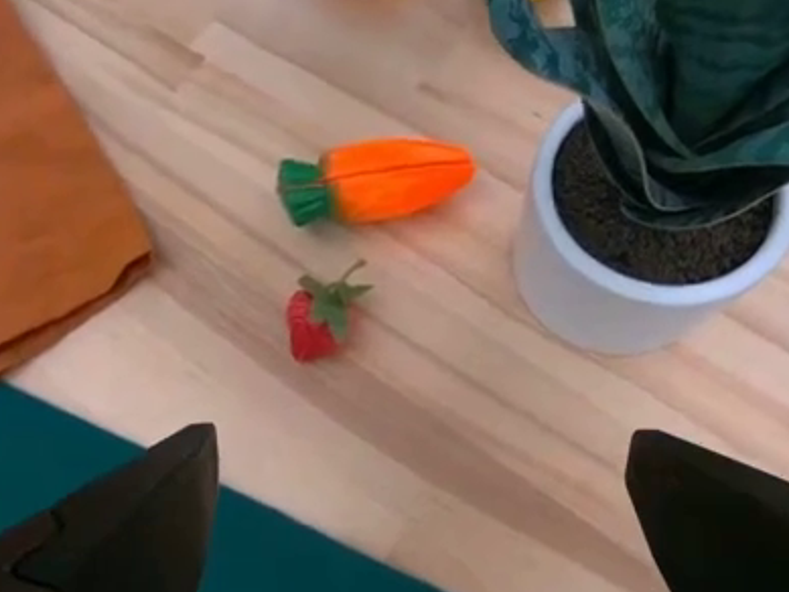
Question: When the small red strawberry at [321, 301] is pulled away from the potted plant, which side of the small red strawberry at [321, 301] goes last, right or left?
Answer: right

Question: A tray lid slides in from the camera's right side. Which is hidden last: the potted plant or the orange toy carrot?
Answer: the orange toy carrot

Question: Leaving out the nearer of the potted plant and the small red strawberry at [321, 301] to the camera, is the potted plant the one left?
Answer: no

